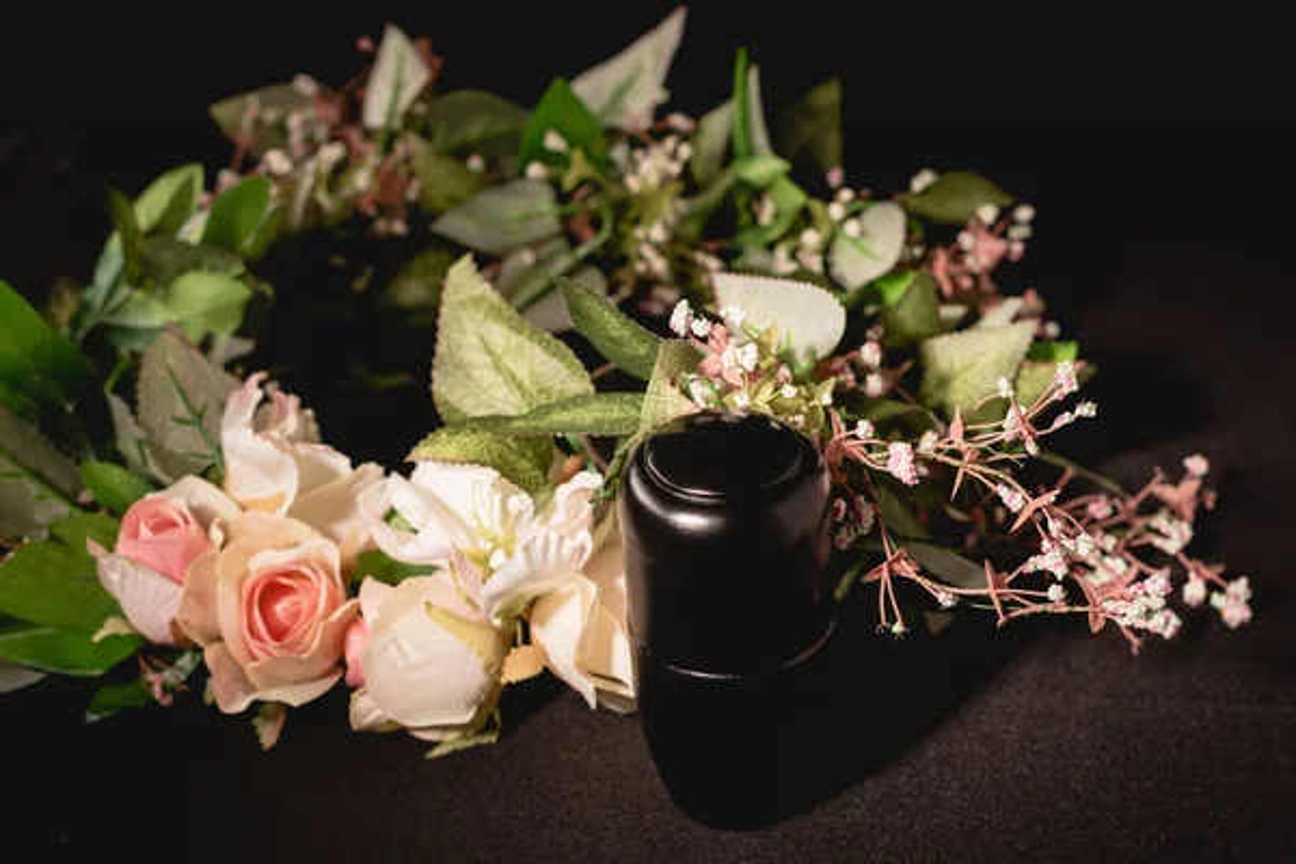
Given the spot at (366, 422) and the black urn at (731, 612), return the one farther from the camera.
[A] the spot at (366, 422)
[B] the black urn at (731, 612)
A
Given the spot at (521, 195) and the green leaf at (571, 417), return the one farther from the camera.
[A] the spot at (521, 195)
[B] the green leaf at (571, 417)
A
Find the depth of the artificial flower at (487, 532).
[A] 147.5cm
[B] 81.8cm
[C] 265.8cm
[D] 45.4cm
B
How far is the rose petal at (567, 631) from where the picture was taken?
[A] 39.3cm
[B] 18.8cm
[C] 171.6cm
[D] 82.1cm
D
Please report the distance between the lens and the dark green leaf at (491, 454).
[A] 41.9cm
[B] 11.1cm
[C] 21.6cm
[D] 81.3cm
D
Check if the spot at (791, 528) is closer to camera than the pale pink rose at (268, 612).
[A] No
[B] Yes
B
